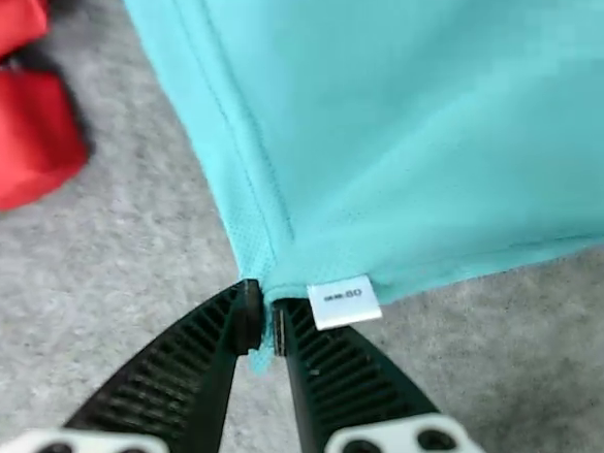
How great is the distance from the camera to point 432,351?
0.175 m

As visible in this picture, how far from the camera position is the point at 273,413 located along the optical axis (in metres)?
0.187

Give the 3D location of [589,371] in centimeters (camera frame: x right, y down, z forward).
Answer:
(10.4, 5.3, 17.7)

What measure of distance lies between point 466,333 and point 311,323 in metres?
0.081

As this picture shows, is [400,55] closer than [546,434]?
Yes

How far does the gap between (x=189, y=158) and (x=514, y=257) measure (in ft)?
0.358

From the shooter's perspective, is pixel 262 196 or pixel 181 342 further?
pixel 262 196

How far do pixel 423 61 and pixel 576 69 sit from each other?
0.041 meters

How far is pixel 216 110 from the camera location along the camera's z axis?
138mm

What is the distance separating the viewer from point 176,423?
8.1cm

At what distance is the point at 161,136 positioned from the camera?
149 millimetres

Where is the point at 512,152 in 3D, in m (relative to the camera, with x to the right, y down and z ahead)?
(0.061, -0.022, 0.139)

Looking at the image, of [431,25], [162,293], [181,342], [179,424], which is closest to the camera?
[179,424]

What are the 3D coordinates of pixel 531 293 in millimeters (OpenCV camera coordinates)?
(79, 23, 166)

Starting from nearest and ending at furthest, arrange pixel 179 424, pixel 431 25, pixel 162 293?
pixel 179 424 < pixel 431 25 < pixel 162 293

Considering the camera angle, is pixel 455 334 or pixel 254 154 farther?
pixel 455 334

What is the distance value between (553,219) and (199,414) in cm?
11.9

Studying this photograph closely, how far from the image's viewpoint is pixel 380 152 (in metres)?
0.140

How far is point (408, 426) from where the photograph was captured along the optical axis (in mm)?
78

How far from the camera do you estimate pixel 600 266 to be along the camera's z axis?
0.162 meters

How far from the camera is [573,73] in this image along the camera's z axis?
0.131 metres

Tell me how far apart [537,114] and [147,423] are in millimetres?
126

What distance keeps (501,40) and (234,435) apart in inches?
6.69
